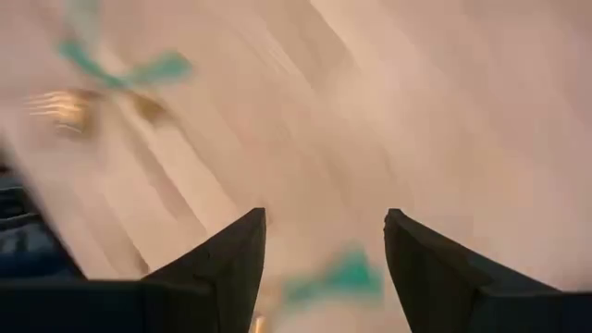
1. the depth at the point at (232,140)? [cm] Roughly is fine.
32 centimeters.
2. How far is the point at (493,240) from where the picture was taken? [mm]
259 millimeters.
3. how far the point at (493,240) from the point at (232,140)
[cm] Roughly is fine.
27 centimeters.
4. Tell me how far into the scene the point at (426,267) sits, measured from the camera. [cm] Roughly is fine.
8 centimeters.
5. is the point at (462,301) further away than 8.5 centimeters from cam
No.
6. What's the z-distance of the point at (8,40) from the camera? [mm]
404 millimeters.
